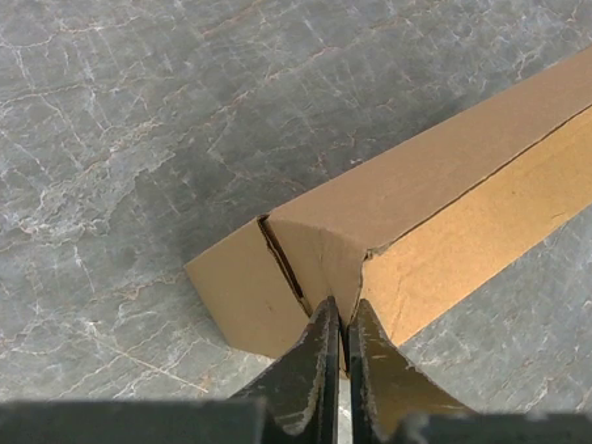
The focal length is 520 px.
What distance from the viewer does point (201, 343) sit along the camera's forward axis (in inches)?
12.89

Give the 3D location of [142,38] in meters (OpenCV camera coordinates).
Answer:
(-0.098, -0.118, 0.348)

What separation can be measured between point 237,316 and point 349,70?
21.6 cm

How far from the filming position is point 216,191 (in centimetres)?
34.7

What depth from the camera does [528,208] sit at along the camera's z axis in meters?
0.20

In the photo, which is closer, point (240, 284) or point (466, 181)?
point (466, 181)

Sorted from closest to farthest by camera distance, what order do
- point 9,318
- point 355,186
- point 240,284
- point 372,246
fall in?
point 372,246
point 355,186
point 240,284
point 9,318

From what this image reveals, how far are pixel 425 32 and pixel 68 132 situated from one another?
0.926ft

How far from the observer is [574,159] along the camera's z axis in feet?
0.69

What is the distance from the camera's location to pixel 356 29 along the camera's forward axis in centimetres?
40.3

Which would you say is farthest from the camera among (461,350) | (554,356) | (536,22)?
(536,22)

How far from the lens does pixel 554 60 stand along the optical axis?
470 millimetres

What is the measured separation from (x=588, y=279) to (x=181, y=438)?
49.3 cm

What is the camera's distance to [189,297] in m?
0.33

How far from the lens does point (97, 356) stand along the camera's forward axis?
0.31 metres

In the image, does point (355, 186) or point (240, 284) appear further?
point (240, 284)

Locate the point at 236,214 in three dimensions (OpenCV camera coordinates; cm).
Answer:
(-3.9, -0.5, 34.8)

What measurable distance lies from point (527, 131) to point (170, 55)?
25.4 centimetres

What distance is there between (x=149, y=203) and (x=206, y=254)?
2.98 inches

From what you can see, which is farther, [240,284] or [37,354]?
[37,354]

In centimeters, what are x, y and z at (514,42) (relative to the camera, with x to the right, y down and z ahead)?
(19.9, -16.4, 45.6)

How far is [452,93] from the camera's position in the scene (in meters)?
0.42

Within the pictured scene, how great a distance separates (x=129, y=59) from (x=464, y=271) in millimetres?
258
